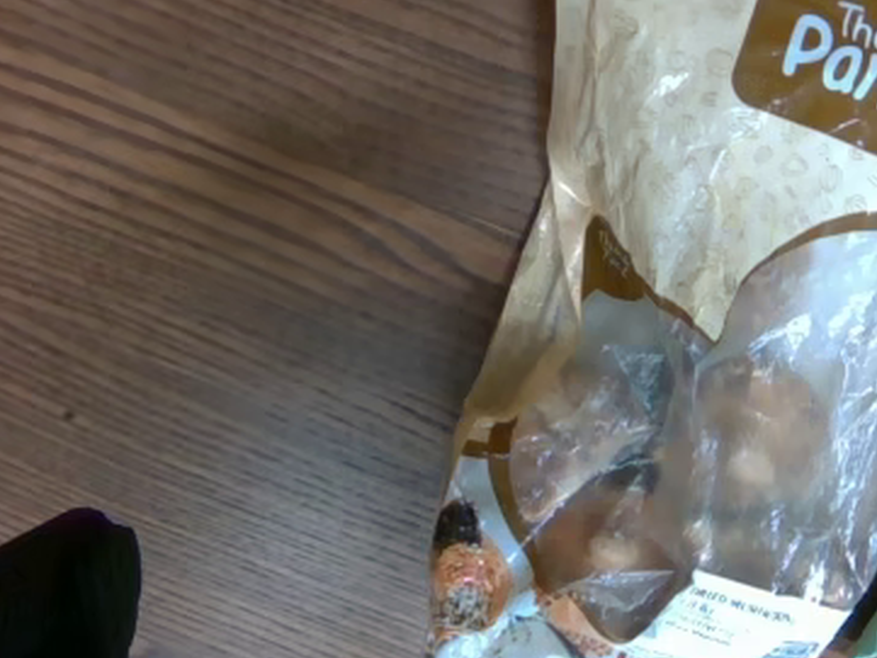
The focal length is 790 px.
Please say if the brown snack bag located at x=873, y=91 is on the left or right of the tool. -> Right
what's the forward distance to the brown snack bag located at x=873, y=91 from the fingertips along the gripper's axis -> 3.6 in
